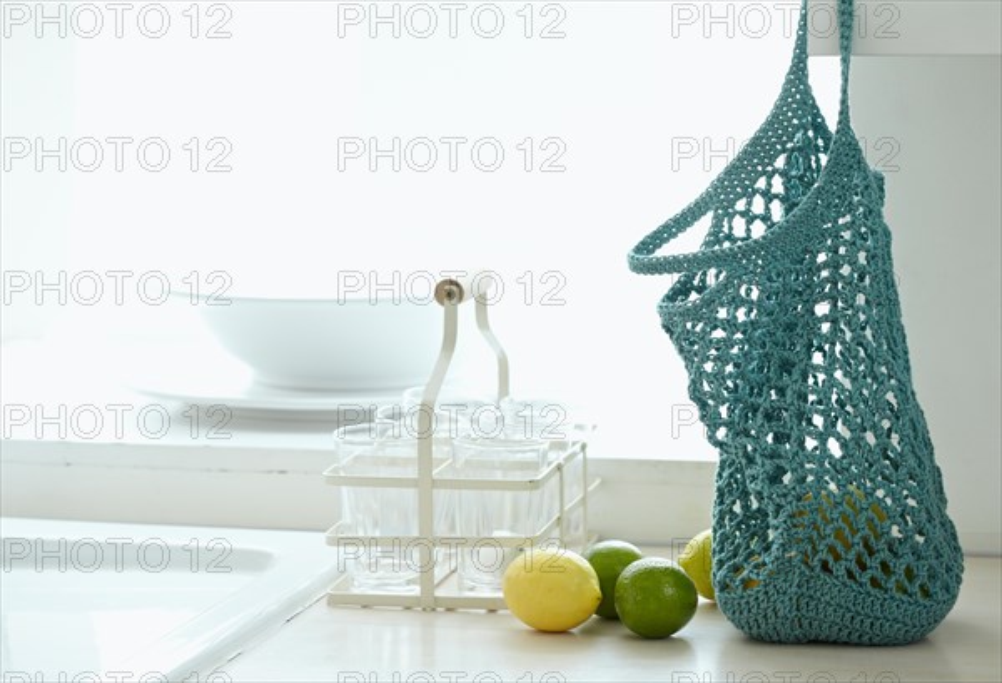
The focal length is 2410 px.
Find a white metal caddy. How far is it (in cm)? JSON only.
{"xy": [438, 483], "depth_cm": 184.2}
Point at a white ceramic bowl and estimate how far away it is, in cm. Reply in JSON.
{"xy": [329, 341], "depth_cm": 225.0}
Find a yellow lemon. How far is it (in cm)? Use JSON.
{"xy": [551, 588], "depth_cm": 176.4}
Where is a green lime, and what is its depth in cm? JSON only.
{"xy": [655, 598], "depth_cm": 174.9}
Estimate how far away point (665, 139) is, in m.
2.49
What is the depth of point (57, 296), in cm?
273.8
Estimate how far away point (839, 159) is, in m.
1.71
